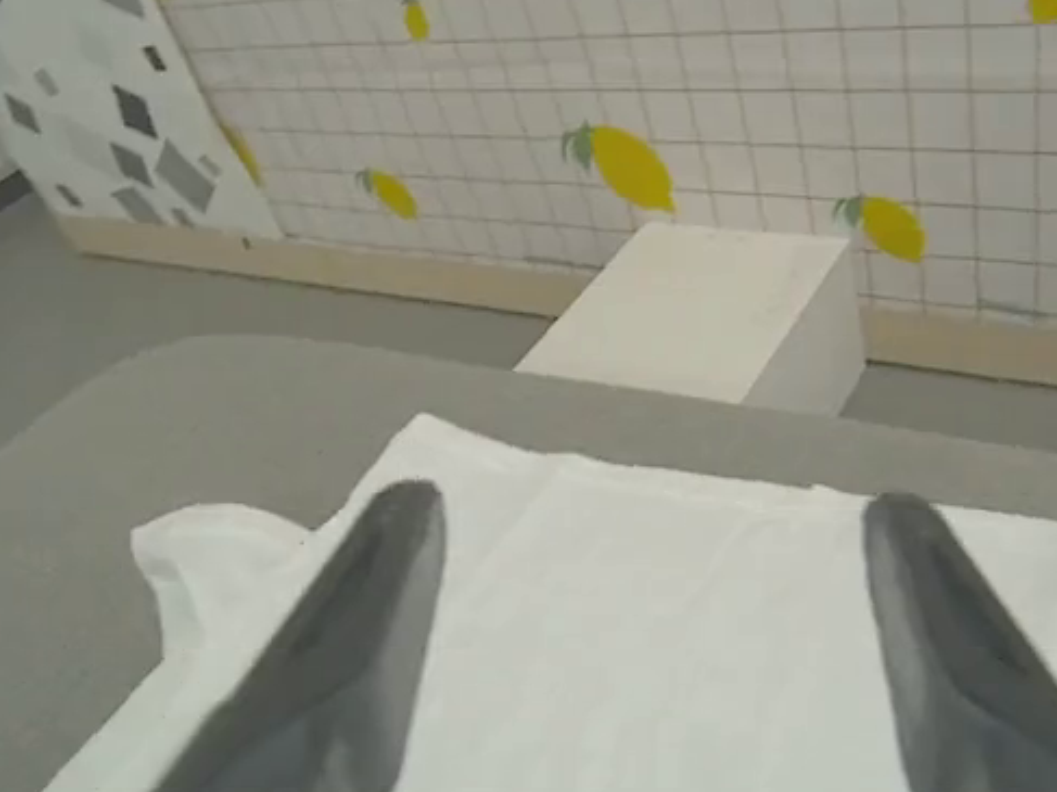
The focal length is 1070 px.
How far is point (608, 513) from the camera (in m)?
0.420
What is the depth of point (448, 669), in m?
0.374
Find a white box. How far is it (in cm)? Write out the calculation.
Location: (717, 311)
Opposite edges: (576, 301), (861, 330)
Span in pixels = sqrt((861 - 576)^2 + (330 - 301)^2) = 286 px
Real span ≈ 25.4 cm
Distance from the camera = focal length * real span / span in pixels = 1070 * 25.4 / 286 = 95.0 cm
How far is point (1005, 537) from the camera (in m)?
0.364
